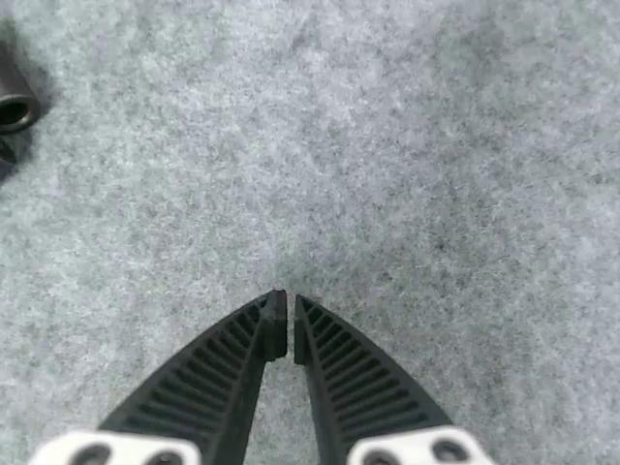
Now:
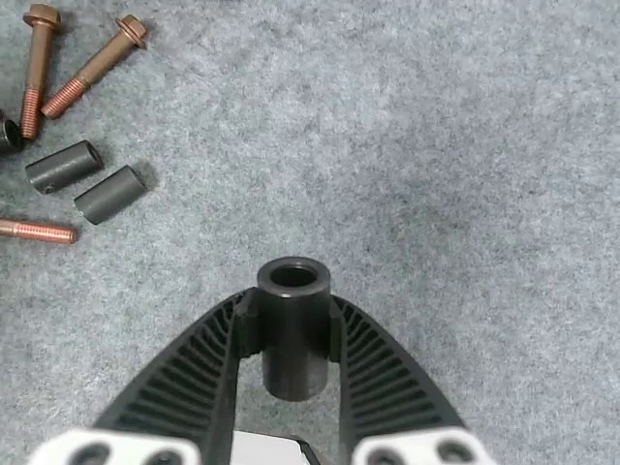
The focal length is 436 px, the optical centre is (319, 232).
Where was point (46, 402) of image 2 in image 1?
out of view
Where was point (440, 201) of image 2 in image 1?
[561, 137]
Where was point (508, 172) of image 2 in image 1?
out of view
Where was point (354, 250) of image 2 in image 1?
[414, 251]
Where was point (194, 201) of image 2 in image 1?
[111, 205]
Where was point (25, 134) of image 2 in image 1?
out of view
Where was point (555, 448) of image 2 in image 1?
out of view
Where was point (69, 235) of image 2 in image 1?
out of view
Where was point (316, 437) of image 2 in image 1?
out of view
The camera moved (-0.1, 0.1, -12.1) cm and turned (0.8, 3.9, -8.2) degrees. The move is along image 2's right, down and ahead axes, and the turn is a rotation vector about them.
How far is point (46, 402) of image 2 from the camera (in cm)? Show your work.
Match in image 1: out of view, so can't triangulate
Depth by eye ≈ 23.6 cm
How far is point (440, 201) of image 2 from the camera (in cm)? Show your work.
Match in image 1: (561, 137)
Lens distortion: small
Corrected for the turn = (561, 137) rotated by (-0.8, -3.9, 8.2) degrees = (533, 179)
Parallax in x = 533 − 440 = 93 px
Pixels from centre = 533 − 319 = 214 px
Depth = (focal length × move right − pixels from centre × move ahead) ÷ parallax = (436 × (-0.1) − 214 × (-12.1)) ÷ 93 = (-43.6 − (-2589.4)) ÷ 93 = 2545.8 ÷ 93 = 27.4 cm
